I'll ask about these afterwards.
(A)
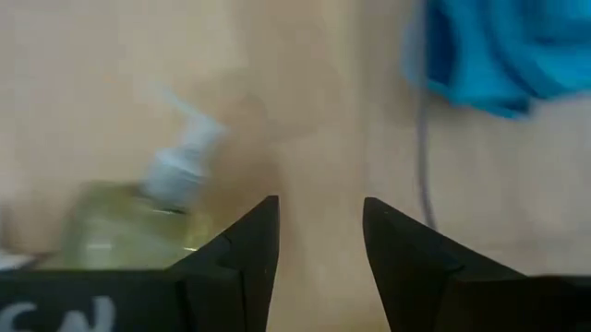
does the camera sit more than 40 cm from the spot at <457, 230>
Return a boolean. False
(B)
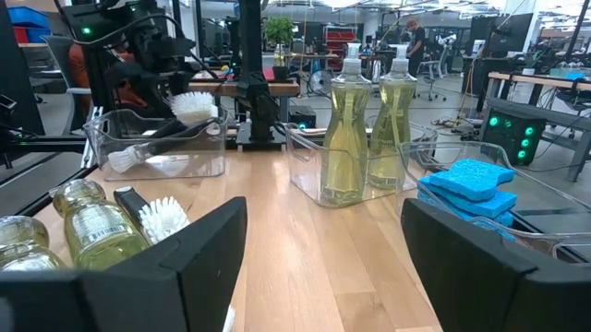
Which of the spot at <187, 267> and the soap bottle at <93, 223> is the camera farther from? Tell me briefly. Looks like the soap bottle at <93, 223>.
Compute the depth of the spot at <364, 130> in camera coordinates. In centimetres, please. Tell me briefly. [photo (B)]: Close to 48.9 cm.
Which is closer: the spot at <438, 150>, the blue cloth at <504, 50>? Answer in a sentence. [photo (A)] That's the blue cloth at <504, 50>.
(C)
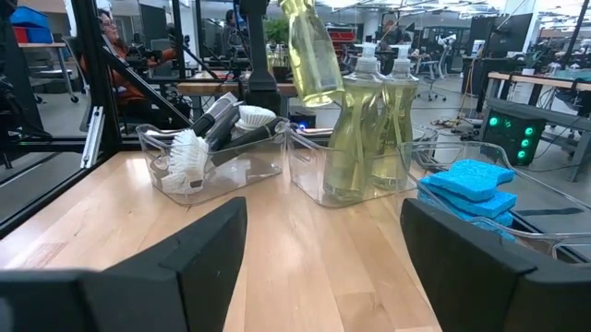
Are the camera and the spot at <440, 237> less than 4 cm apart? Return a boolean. False
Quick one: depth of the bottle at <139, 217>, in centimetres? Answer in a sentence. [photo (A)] It's roughly 17.2 cm from the lens.
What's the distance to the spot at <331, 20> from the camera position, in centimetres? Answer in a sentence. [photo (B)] The camera is 396.4 cm from the spot at <331, 20>.
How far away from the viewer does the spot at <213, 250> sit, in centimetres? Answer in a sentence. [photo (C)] I'd say 7.4 cm.
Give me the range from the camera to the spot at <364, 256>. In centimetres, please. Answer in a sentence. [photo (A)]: The spot at <364, 256> sits about 18.4 cm away.
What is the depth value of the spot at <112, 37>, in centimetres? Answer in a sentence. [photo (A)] It's roughly 17.3 cm from the lens.
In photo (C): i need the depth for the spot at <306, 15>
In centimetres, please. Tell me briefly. Roughly 46.4 cm from the viewpoint.
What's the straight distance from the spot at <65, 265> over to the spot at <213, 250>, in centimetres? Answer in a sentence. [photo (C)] My estimate is 40.1 cm.
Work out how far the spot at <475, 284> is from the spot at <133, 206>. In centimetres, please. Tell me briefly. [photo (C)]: Straight line: 53.4 cm.
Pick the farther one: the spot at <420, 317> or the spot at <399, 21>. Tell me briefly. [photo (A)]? Probably the spot at <399, 21>.
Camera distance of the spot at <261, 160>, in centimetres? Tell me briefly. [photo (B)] Estimated at 70.3 cm.
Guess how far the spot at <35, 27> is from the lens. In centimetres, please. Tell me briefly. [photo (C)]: 329.2 cm, roughly.
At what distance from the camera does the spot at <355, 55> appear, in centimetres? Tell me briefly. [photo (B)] Maybe 45.0 cm.
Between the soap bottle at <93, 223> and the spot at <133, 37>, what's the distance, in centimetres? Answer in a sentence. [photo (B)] They're about 36.7 cm apart.
